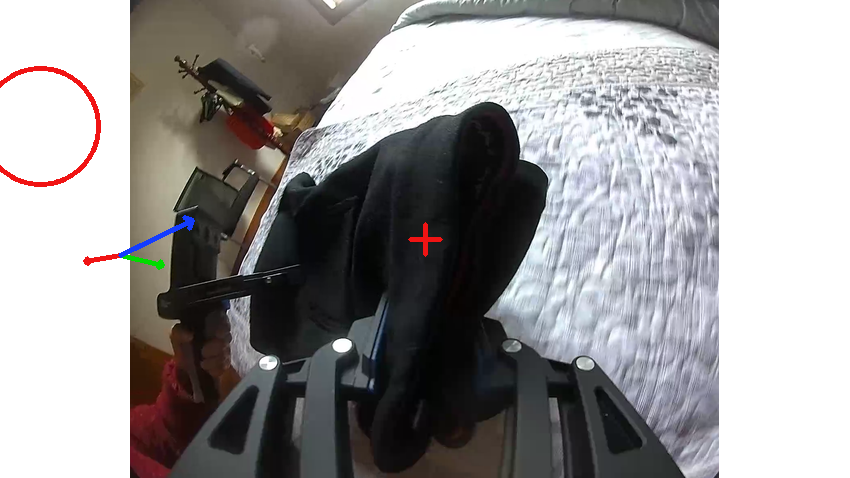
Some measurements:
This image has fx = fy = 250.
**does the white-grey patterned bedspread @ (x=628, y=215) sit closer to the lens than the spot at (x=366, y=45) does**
yes

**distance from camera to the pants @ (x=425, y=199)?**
76mm

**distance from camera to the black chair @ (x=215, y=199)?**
1513mm

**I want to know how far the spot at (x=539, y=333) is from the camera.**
182mm

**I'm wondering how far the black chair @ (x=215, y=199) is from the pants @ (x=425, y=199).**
2287mm

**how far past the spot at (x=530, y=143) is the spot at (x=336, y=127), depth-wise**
423mm

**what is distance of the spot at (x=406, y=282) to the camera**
82mm

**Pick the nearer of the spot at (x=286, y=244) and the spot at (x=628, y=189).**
the spot at (x=628, y=189)

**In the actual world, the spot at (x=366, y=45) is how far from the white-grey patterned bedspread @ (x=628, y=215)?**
2230mm

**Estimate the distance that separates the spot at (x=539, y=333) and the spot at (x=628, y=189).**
164mm

